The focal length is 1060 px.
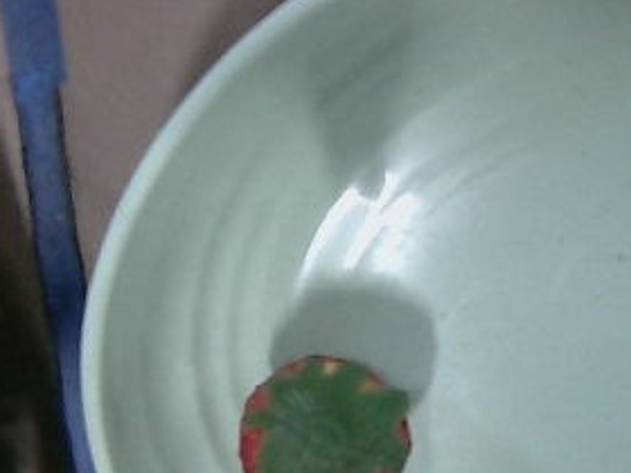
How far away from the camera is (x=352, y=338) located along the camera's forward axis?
191mm

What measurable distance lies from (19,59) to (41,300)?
0.05m

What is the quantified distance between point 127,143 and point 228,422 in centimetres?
5.4

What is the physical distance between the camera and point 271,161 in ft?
0.54

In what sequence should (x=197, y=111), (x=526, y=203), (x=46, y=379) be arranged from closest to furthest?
(x=197, y=111) → (x=526, y=203) → (x=46, y=379)

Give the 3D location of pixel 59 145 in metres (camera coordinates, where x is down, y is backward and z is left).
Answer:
(-0.016, -0.189, 0.043)

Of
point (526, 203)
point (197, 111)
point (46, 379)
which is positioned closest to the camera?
point (197, 111)

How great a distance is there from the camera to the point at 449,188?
0.17 meters

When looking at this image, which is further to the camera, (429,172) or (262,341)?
(262,341)

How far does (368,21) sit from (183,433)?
87 mm

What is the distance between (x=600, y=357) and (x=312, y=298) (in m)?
0.05

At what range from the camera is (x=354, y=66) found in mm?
154

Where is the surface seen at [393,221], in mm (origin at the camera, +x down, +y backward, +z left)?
(-2, -177, -13)

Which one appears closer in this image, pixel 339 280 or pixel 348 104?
pixel 348 104

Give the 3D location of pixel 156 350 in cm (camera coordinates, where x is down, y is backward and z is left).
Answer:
(1.9, -18.4, 2.7)

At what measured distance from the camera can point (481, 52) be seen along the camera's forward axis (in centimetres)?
15.4

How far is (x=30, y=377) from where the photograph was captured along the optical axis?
217mm

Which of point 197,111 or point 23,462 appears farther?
point 23,462

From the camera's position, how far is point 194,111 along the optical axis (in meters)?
0.15

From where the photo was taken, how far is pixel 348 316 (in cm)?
18.8

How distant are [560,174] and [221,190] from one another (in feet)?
0.18

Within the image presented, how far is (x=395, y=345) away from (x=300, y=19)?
0.07 meters

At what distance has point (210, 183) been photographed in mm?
165
